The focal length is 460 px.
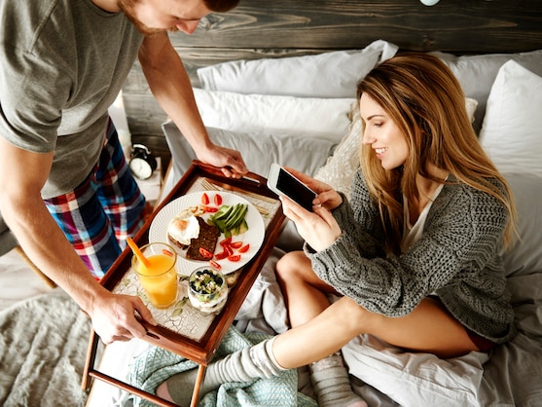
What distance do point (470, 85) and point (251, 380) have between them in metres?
1.41

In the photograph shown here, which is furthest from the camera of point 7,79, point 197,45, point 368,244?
point 197,45

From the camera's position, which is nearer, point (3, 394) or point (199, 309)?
point (199, 309)

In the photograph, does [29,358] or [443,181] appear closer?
[443,181]

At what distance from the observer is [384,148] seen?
4.20 feet

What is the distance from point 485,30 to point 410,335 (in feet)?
4.30

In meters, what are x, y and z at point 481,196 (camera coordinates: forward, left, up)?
(1.21, -0.54, 0.02)

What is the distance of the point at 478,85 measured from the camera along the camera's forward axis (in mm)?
1870

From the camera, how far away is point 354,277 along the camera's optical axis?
3.86 ft

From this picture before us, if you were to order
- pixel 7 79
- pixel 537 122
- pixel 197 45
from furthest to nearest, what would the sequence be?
pixel 197 45, pixel 537 122, pixel 7 79

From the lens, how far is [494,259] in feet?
4.58

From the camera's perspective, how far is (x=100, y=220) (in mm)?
1615

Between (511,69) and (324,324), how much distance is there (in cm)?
122

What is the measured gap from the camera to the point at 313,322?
4.23 feet

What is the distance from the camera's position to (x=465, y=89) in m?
1.88

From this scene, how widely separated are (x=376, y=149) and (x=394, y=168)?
0.15 meters

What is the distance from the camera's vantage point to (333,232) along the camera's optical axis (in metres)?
1.20

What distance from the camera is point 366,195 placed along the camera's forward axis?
1466 millimetres

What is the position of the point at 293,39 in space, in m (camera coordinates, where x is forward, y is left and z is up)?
(2.00, -0.10, 0.71)

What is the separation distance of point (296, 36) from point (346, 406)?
146cm

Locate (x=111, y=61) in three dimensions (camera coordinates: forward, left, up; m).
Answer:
(1.14, 0.40, 0.35)

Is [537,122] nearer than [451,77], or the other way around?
[451,77]

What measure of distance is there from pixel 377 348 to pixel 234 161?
711 mm
